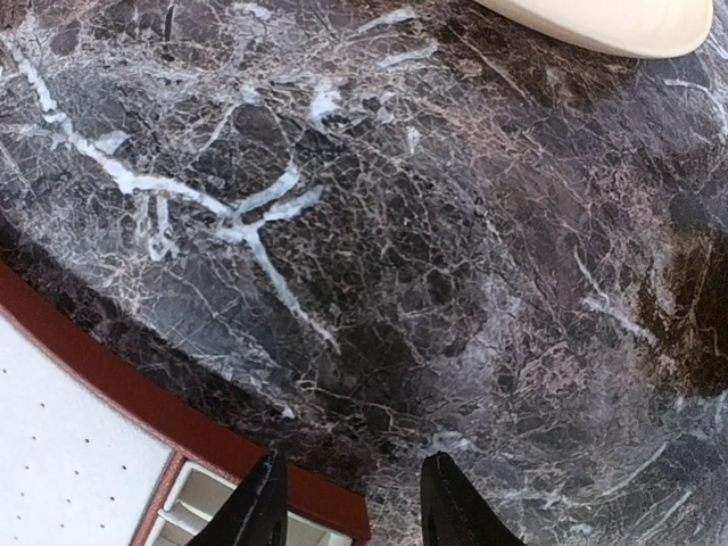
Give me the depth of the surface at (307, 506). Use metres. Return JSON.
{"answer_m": 0.097}
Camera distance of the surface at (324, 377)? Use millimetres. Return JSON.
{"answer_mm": 118}
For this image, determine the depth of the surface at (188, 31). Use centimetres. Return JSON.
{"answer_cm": 11.2}
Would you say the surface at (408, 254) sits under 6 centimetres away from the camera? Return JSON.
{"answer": false}
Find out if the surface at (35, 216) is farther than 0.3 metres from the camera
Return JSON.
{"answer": false}
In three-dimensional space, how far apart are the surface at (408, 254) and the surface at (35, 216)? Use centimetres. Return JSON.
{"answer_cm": 13.5}
